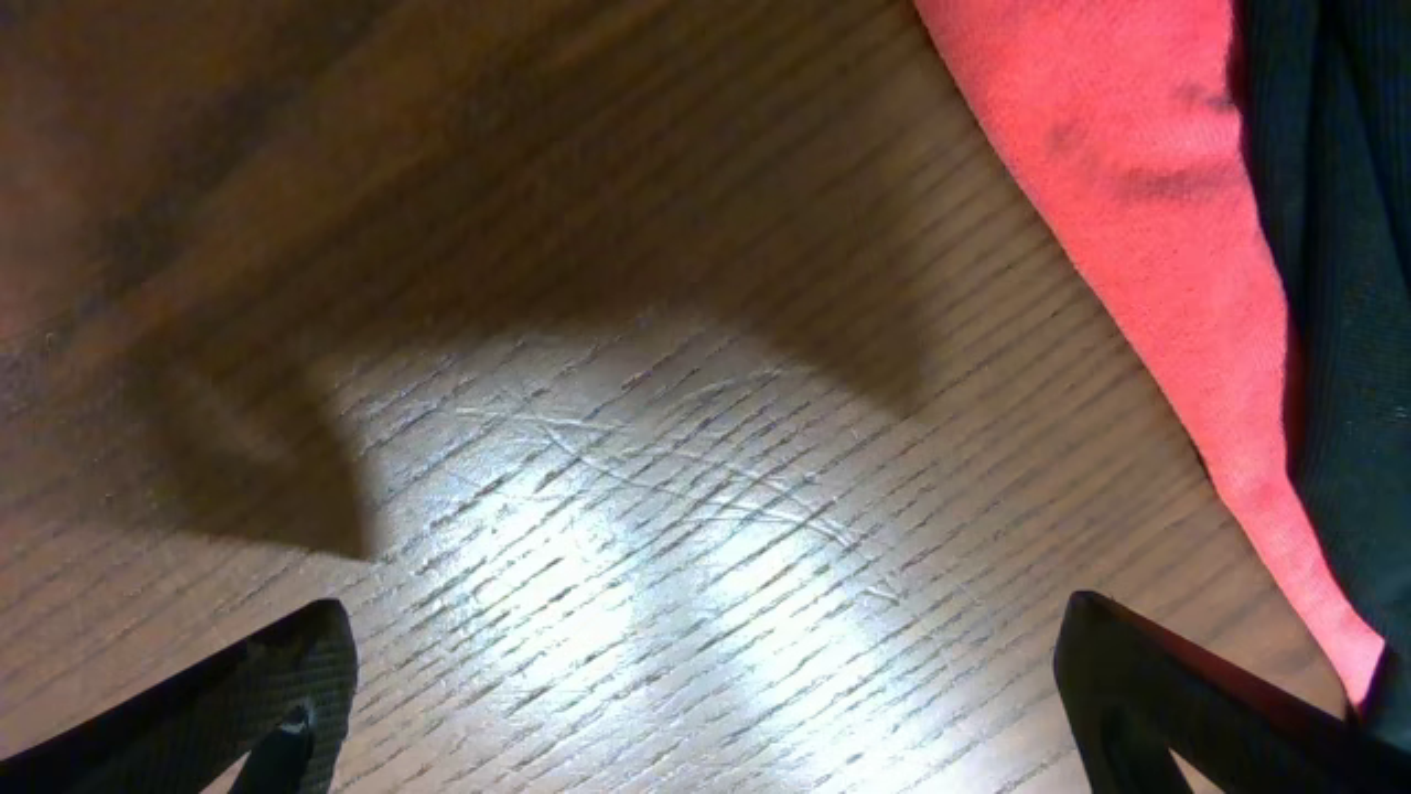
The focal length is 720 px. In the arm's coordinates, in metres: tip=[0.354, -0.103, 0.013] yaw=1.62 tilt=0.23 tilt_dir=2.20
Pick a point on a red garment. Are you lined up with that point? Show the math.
Red garment: pixel (1094, 78)
Where the gripper would land: (671, 566)
Offset right in the picture: about 0.059 m
Offset up in the picture: about 0.074 m
Picture right, in the arm's axes = (cos(yaw), sin(yaw)) = (cos(1.62), sin(1.62)) = (-0.049, 0.999)
Picture up, in the arm's axes = (-sin(yaw), cos(yaw)) = (-0.999, -0.049)
Move = offset right * picture right + offset up * picture up = 0.059 * (-0.049, 0.999) + 0.074 * (-0.999, -0.049) = (-0.077, 0.055) m
Goal = tip + move = (0.354, -0.103) + (-0.077, 0.055) = (0.277, -0.048) m
Distance to move = sqrt((-0.077)^2 + 0.055^2) = 0.095 m
Lined up (within 0.02 m)? 0.095 >= 0.02, so no
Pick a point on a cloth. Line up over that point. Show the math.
Cloth: pixel (1330, 47)
Where the gripper would land: (671, 566)
Offset right in the picture: about 0.091 m
Offset up in the picture: about 0.078 m
Picture right, in the arm's axes = (cos(yaw), sin(yaw)) = (cos(1.62), sin(1.62)) = (-0.049, 0.999)
Picture up, in the arm's axes = (-sin(yaw), cos(yaw)) = (-0.999, -0.049)
Move = offset right * picture right + offset up * picture up = 0.091 * (-0.049, 0.999) + 0.078 * (-0.999, -0.049) = (-0.082, 0.087) m
Goal = tip + move = (0.354, -0.103) + (-0.082, 0.087) = (0.272, -0.016) m
Distance to move = sqrt((-0.082)^2 + 0.087^2) = 0.120 m
Lined up to begin with (within 0.02 m)? 0.120 >= 0.02, so no
